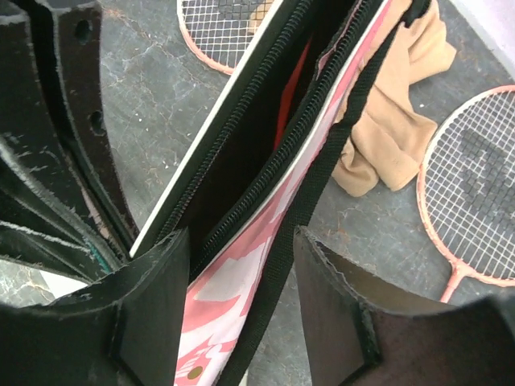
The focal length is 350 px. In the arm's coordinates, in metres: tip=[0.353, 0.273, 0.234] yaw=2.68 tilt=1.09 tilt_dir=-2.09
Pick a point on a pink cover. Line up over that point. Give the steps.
Pink cover: at (220, 293)
Spot straight below the gripper: (242, 233)
Gap right in the picture: about -0.008 m
Gap up in the picture: about -0.026 m
Picture right, in the arm's axes = (cos(yaw), sin(yaw)) = (cos(2.68), sin(2.68)) = (-0.895, 0.445)
Picture up, in the arm's axes = (-sin(yaw), cos(yaw)) = (-0.445, -0.895)
Move = gap right * picture right + gap up * picture up = -0.008 * (-0.895, 0.445) + (-0.026) * (-0.445, -0.895) = (0.019, 0.020) m
Target = tip + move = (0.353, 0.273) + (0.019, 0.020) = (0.372, 0.293) m
Distance to move = sqrt(0.019^2 + 0.020^2) = 0.028 m
Already lined up (within 0.02 m)? 0.028 >= 0.02, so no
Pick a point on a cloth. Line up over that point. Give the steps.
Cloth: at (384, 150)
Spot straight below the gripper: (242, 233)
Gap right in the picture: about 0.164 m
Gap up in the picture: about 0.102 m
Picture right, in the arm's axes = (cos(yaw), sin(yaw)) = (cos(2.68), sin(2.68)) = (-0.895, 0.445)
Picture up, in the arm's axes = (-sin(yaw), cos(yaw)) = (-0.445, -0.895)
Move = gap right * picture right + gap up * picture up = 0.164 * (-0.895, 0.445) + 0.102 * (-0.445, -0.895) = (-0.192, -0.018) m
Target = tip + move = (0.353, 0.273) + (-0.192, -0.018) = (0.161, 0.255) m
Distance to move = sqrt((-0.192)^2 + (-0.018)^2) = 0.193 m
Already lined up (within 0.02 m)? 0.193 >= 0.02, so no
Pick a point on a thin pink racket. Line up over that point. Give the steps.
Thin pink racket: at (502, 185)
Spot straight below the gripper: (242, 233)
Gap right in the picture: about 0.321 m
Gap up in the picture: about 0.075 m
Picture right, in the arm's axes = (cos(yaw), sin(yaw)) = (cos(2.68), sin(2.68)) = (-0.895, 0.445)
Picture up, in the arm's axes = (-sin(yaw), cos(yaw)) = (-0.445, -0.895)
Move = gap right * picture right + gap up * picture up = 0.321 * (-0.895, 0.445) + 0.075 * (-0.445, -0.895) = (-0.321, 0.076) m
Target = tip + move = (0.353, 0.273) + (-0.321, 0.076) = (0.032, 0.349) m
Distance to move = sqrt((-0.321)^2 + 0.076^2) = 0.330 m
Already lined up (within 0.02 m)? 0.330 >= 0.02, so no
